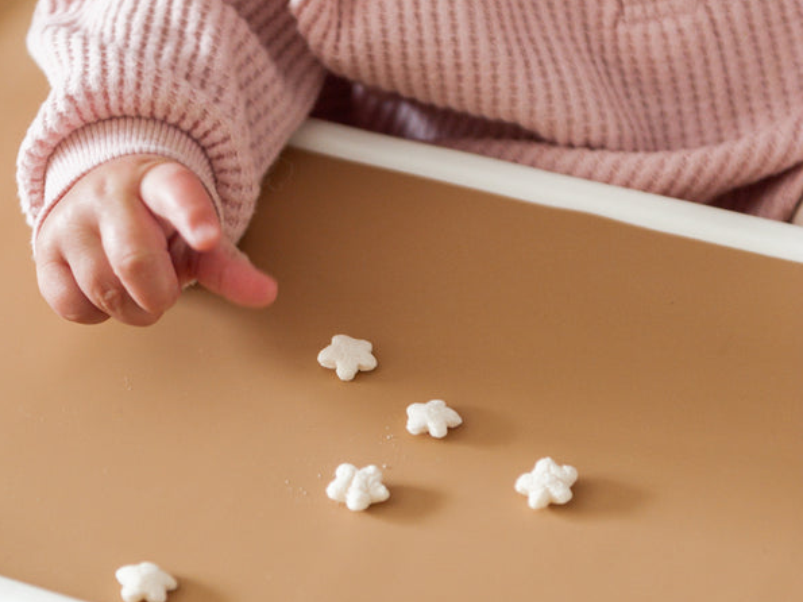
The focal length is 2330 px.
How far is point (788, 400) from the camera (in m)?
0.687
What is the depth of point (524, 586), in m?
0.632
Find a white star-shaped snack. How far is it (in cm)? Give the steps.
Location: (547, 483)
Opposite edges: (518, 491), (576, 474)
Size in pixels = √((576 − 518)² + (491 − 474)²) = 60 px
Actual size ≈ 1.7 cm
Distance from the camera = focal length × actual size / size in pixels = 2330 × 1.7 / 60 = 66.0 cm
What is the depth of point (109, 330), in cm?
71.5
